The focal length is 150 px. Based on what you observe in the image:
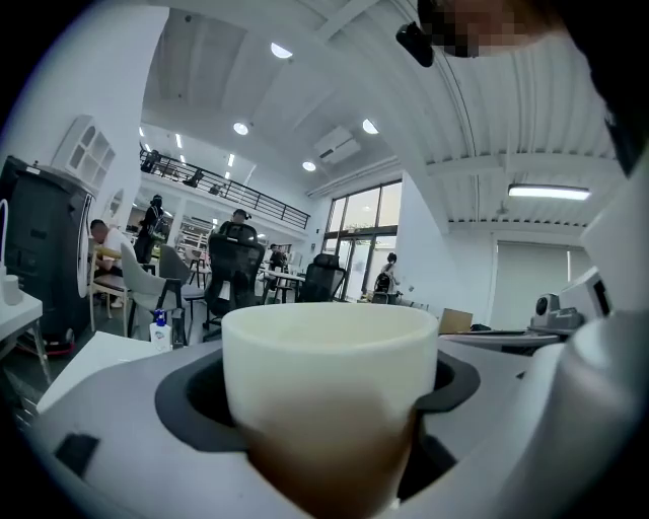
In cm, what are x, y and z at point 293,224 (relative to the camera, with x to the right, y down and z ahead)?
(-142.6, -159.7, 637.6)

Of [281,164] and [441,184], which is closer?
[441,184]

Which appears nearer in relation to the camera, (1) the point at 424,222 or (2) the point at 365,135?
(1) the point at 424,222

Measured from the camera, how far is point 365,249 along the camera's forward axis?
16.312 ft

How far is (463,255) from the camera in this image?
8.414ft

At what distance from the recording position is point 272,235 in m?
6.33

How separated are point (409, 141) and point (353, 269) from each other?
4156mm

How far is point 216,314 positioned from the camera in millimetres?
1134

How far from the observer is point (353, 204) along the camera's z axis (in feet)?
18.96

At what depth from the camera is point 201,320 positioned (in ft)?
4.82

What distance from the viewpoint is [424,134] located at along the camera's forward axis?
1.27 metres

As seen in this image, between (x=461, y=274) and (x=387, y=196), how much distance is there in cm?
336.3

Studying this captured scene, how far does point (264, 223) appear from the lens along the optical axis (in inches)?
222.88

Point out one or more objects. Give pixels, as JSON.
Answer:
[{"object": "mug", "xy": [330, 390]}]

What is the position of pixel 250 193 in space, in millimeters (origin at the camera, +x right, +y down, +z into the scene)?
(-3043, -2760, 5484)

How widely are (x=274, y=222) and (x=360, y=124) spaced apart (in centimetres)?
460.3

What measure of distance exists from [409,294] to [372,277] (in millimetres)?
1451

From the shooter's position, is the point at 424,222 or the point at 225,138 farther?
the point at 225,138
